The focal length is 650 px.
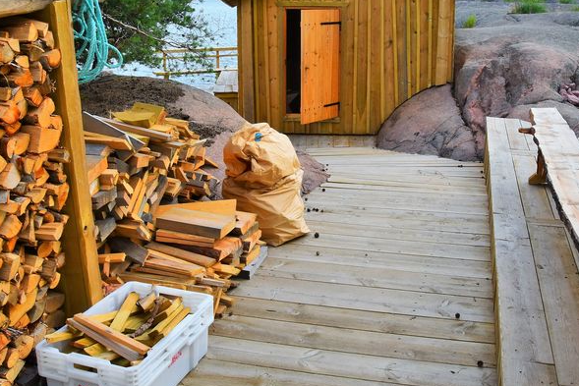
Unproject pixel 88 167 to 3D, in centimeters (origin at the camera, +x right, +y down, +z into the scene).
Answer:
(-114, -15, 373)

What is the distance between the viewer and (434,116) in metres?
9.56

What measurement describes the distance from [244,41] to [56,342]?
7.56m

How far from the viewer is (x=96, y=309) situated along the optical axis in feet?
11.5

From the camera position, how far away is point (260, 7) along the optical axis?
9953 millimetres

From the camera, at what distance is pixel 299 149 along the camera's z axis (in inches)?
358

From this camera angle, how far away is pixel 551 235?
4.56 metres

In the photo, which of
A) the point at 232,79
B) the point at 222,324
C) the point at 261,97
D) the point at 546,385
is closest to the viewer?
the point at 546,385

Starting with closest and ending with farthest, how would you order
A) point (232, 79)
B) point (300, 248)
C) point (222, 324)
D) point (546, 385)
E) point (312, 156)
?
1. point (546, 385)
2. point (222, 324)
3. point (300, 248)
4. point (312, 156)
5. point (232, 79)

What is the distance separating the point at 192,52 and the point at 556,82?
215 inches

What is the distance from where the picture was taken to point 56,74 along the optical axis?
10.9 feet

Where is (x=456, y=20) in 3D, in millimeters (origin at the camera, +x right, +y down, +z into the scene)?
(3920, -4058, 14836)

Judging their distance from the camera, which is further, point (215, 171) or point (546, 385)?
point (215, 171)

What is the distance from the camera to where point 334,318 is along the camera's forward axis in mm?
4099

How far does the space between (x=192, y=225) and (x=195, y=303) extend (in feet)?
3.09

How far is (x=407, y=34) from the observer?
9912 mm

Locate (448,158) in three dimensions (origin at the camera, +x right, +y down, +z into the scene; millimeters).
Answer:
(2099, -455, 8428)

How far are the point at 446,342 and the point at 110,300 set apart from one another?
6.31ft

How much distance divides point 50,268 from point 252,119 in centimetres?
723

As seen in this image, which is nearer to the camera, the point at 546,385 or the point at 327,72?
the point at 546,385

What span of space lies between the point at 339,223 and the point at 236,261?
150 centimetres

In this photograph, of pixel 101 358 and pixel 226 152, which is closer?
pixel 101 358

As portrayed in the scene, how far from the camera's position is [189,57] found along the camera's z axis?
9550 millimetres
